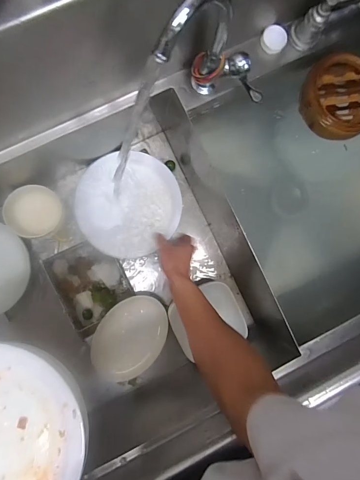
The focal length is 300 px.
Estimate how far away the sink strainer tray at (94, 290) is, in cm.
70.4
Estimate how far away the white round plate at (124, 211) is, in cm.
67.2
